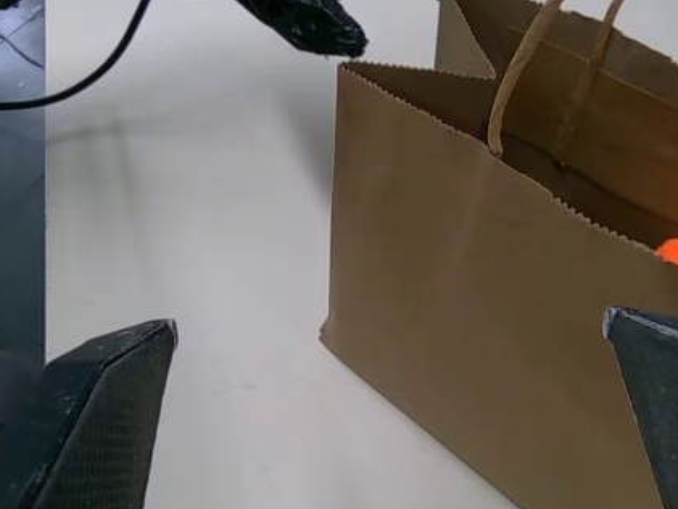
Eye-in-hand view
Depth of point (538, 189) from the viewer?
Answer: It's roughly 15.9 cm from the lens.
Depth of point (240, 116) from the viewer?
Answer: It's roughly 39.7 cm from the lens.
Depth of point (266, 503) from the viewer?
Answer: It's roughly 26.6 cm from the lens.
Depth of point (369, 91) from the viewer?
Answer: It's roughly 18.3 cm from the lens.
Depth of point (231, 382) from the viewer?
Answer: It's roughly 30.0 cm from the lens.
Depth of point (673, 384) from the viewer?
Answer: It's roughly 8.5 cm from the lens.
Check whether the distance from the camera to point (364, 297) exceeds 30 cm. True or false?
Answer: false
